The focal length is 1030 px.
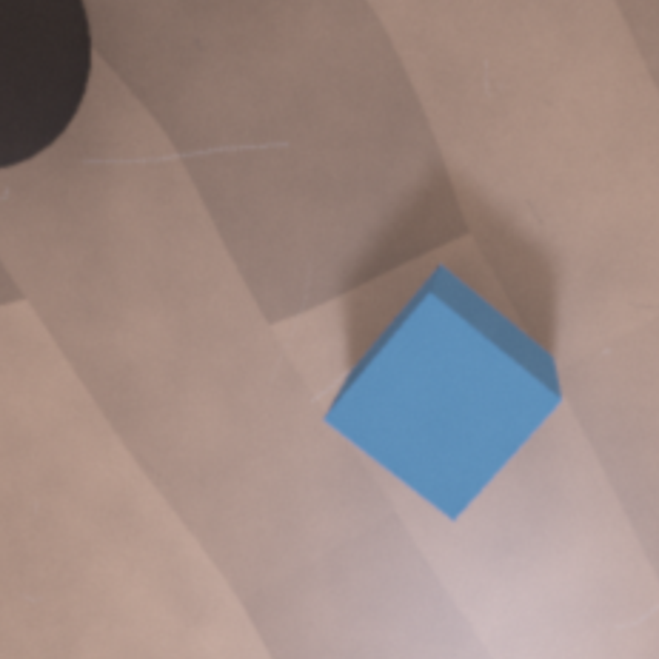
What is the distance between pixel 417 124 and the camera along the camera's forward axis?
26.5 cm

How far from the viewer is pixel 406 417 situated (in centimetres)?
24.1

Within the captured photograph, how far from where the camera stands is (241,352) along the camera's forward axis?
0.942 feet

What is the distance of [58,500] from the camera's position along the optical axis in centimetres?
30.6

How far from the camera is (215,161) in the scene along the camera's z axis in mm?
276

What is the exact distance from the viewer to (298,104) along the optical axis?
0.884 feet
